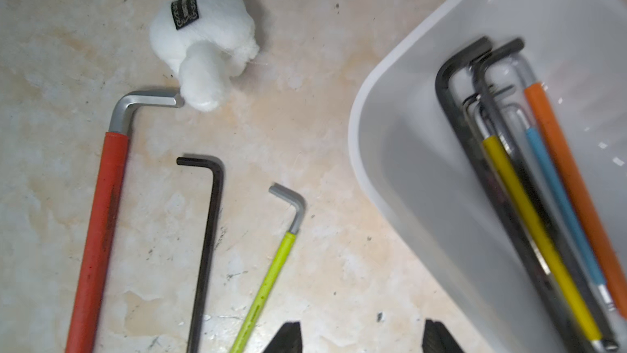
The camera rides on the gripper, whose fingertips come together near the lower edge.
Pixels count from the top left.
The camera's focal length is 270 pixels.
[request] Is the thin dark hex key seen at [210, 162] leftward or rightward of the gripper?
[reply] left
[request] What's the forward offset of the thin dark hex key seen at [210, 162] from the fingertips along the tool axis (inches)?
[reply] 5.2
[request] how much further forward from the fingertips to the yellow-green key seen at [283, 193]
(Unit: inches)
[reply] 4.6
[request] How much higher or lower than the tool line is the thin dark hex key seen at [210, 162], as seen by the wrist camera (inches)? Use signs: + is up.
[reply] 0.3
[request] Must the end effector translate rightward to align with the yellow-green key seen at [283, 193]?
[reply] No
